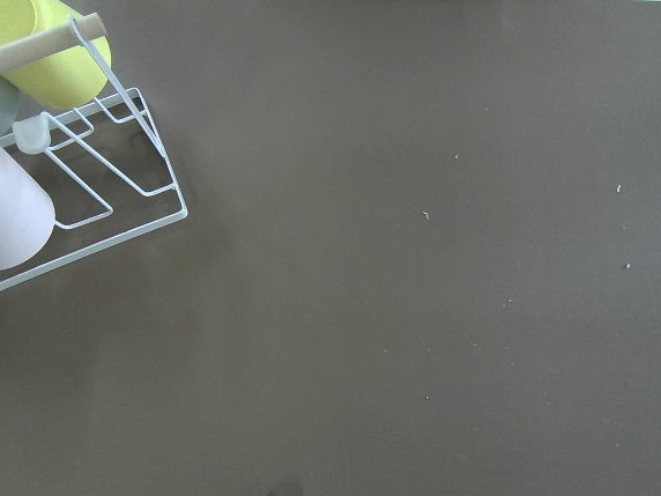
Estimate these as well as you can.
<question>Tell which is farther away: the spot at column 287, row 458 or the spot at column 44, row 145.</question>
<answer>the spot at column 287, row 458</answer>
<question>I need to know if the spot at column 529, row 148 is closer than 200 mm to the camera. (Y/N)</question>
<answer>N</answer>
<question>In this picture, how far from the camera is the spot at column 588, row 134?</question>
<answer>roughly 499 mm</answer>
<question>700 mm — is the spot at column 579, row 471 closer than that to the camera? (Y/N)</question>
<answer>Y</answer>
